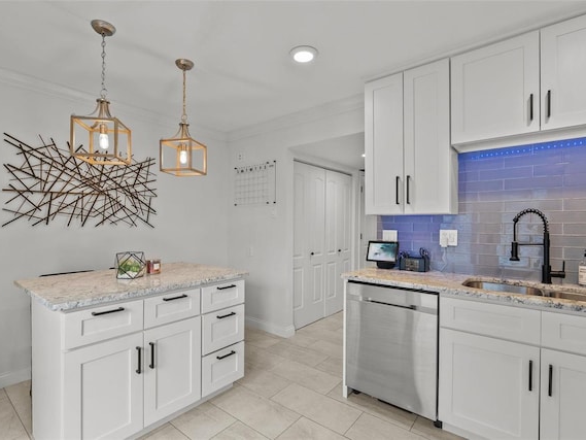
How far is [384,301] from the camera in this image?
224 centimetres

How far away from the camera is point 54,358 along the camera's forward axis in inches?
63.3

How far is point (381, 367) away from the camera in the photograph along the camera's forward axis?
225 cm

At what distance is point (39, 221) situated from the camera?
2.67 m

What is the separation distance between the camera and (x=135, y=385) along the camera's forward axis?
1.84 meters

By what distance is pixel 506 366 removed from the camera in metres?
1.81

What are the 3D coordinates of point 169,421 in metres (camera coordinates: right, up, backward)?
(-0.85, -1.38, -2.08)

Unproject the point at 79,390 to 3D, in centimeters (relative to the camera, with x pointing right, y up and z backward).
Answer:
(-113, -90, -160)

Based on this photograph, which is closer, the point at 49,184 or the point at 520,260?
the point at 520,260

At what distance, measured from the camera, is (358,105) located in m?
3.07

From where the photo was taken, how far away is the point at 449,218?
261 cm

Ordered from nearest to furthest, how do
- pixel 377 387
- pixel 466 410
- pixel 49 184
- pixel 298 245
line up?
pixel 466 410 < pixel 377 387 < pixel 49 184 < pixel 298 245

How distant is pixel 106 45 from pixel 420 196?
100 inches

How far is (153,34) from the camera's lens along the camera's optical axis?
2.03m

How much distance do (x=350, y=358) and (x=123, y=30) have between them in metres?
2.82

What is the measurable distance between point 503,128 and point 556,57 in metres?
0.46

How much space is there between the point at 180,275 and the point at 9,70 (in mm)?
2234

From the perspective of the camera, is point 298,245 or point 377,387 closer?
point 377,387

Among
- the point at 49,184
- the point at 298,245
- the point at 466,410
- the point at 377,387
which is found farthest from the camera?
the point at 298,245

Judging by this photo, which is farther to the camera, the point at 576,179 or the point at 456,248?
the point at 456,248

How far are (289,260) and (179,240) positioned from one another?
54.3 inches

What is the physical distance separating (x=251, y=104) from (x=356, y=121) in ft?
3.67

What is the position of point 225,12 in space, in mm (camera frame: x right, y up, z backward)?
(-411, 1241, -1836)
